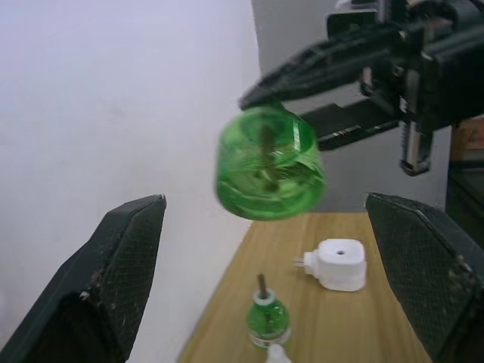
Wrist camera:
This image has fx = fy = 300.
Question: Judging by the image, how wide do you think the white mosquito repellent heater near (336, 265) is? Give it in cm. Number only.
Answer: 8.9

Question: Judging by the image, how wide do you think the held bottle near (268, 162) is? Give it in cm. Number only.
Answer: 4.3

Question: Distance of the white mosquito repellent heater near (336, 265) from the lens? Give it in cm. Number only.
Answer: 35.3

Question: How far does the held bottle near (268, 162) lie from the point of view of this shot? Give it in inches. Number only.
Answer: 4.6

